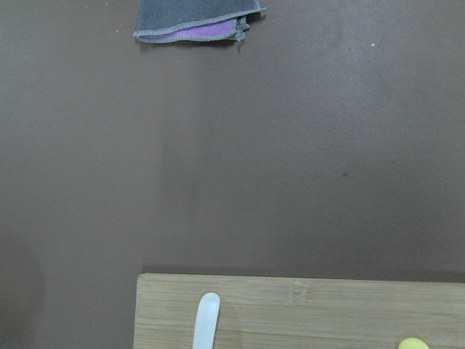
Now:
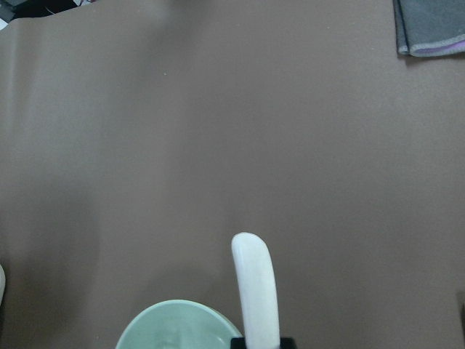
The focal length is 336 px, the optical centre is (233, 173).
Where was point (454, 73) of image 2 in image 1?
[175, 61]
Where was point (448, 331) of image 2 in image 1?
[125, 296]
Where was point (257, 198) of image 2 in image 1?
[1, 173]
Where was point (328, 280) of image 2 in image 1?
[44, 250]
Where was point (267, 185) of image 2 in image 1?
[11, 160]
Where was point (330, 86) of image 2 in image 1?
[77, 66]
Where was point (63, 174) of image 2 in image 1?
out of view
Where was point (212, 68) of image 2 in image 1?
out of view
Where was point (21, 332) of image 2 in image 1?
out of view
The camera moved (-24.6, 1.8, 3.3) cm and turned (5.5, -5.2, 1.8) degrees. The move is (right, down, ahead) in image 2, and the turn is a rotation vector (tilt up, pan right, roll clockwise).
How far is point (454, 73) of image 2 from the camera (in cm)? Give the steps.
Same point in image 1: (175, 61)
Lens distortion: small
Corrected for the turn = (175, 61) rotated by (-5.5, 5.2, -1.8) degrees = (204, 98)
Parallax in x = 204 − 454 = -250 px
Pixels from centre = 204 − 233 = -29 px
Depth = (focal length × move right − pixels from centre × move ahead) / parallax = (336 × (-24.6) − (-29) × 3.3) / (-250) = (-8265.6 − (-95.7)) / (-250) = -8169.9 / (-250) = 32.7 cm
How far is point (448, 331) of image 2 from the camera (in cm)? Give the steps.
Same point in image 1: (125, 296)
Lens distortion: small
Corrected for the turn = (125, 296) rotated by (-5.5, 5.2, -1.8) degrees = (159, 333)
Parallax in x = 159 − 448 = -289 px
Pixels from centre = 159 − 233 = -74 px
Depth = (focal length × move right − pixels from centre × move ahead) / parallax = (336 × (-24.6) − (-74) × 3.3) / (-289) = (-8265.6 − (-244.2)) / (-289) = -8021.4 / (-289) = 27.8 cm
